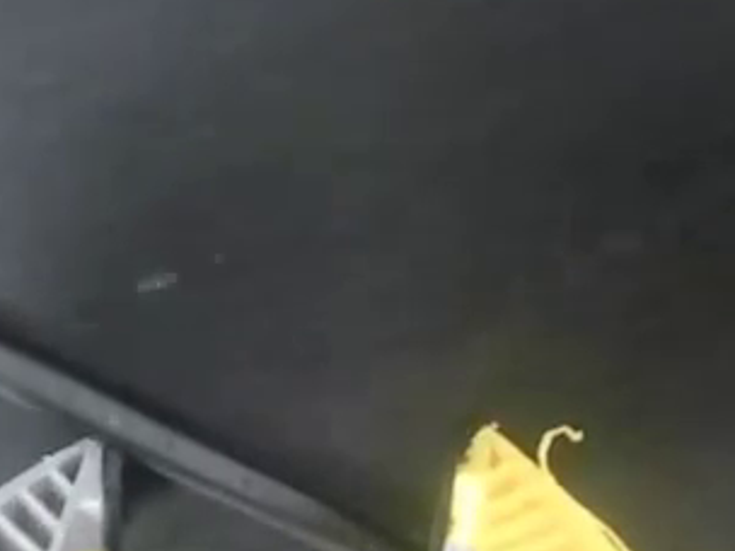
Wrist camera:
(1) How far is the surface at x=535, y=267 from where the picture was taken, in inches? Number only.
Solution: 4.6
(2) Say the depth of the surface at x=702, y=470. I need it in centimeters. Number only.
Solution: 13.0
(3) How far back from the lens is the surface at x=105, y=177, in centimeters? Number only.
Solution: 10.6
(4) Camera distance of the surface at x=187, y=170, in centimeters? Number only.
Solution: 10.7
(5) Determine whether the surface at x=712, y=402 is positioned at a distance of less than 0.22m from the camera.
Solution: yes
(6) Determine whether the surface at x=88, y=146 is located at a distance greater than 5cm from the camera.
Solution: yes
